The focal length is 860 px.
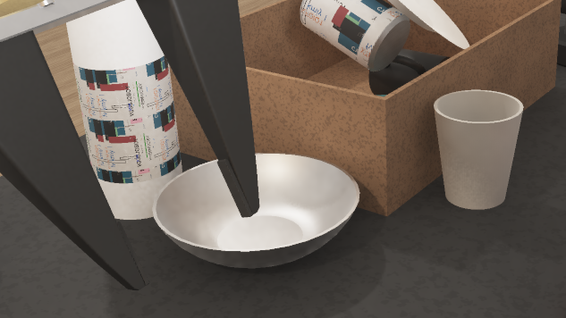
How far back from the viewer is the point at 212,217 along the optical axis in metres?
0.822

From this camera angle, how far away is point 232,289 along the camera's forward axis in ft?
2.380

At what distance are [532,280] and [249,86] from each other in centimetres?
34.0

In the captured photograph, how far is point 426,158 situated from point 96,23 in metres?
0.344

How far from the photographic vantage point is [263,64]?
1.087 m

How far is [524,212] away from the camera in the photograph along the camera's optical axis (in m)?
0.809

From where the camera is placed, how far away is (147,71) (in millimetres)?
792

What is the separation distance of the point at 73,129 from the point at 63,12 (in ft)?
0.107

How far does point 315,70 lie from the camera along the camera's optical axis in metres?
1.177

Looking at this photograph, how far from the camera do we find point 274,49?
1097 millimetres

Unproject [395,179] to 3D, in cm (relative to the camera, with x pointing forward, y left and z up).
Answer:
(81.5, -10.7, -1.9)

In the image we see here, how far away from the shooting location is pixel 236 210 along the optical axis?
836mm

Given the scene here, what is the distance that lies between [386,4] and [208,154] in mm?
259

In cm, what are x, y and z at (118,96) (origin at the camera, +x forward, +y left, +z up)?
(79.1, 15.0, 5.7)
